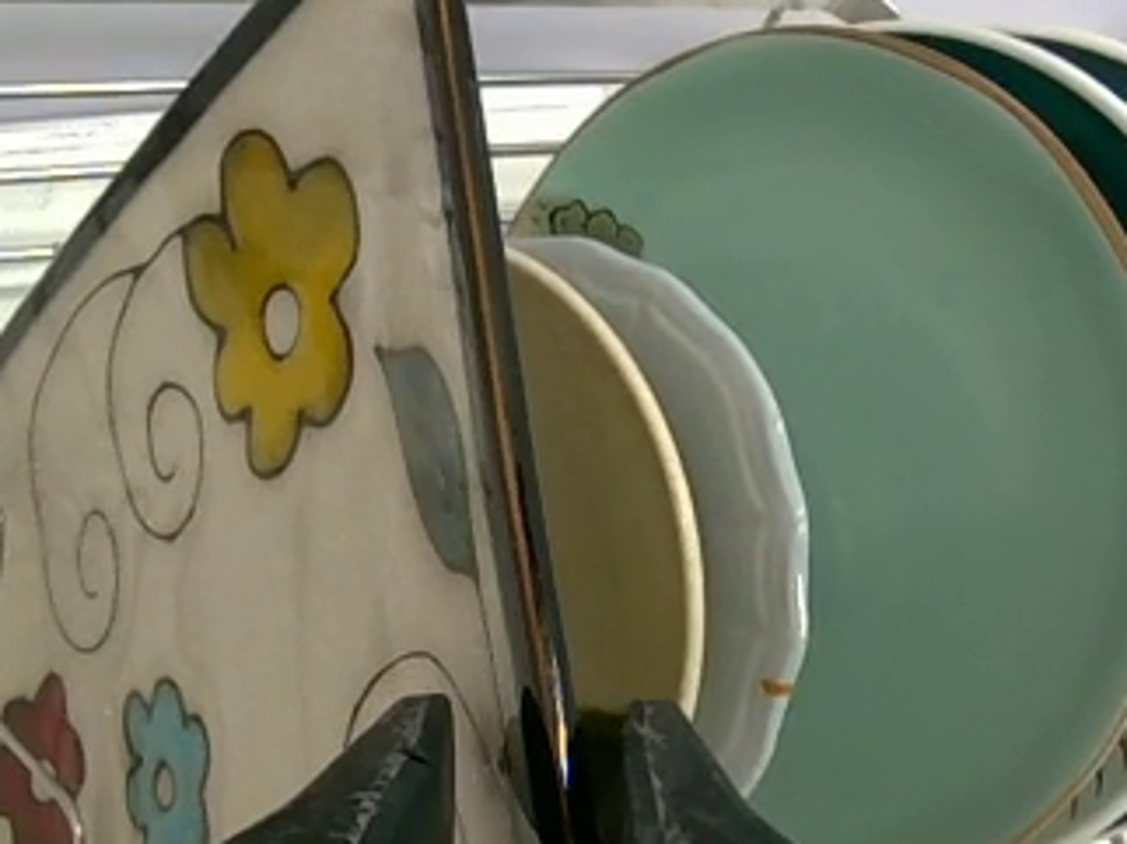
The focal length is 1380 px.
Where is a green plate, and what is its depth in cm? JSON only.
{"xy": [939, 299], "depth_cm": 28.2}
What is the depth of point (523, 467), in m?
0.149
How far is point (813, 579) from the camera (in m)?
0.305
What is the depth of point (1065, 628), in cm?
26.7
